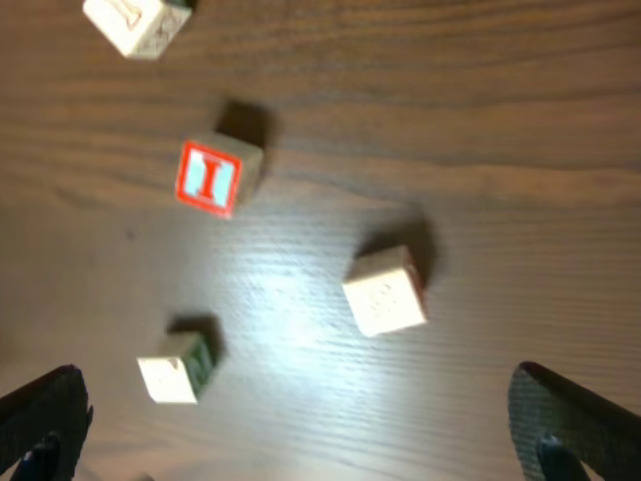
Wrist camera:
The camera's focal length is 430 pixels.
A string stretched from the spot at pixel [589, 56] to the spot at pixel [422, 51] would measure 6.5 centimeters.
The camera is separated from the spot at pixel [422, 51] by 19.1 centimeters.
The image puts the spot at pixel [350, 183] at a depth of 21.8 centimeters.
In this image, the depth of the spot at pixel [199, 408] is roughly 29.3 centimeters.
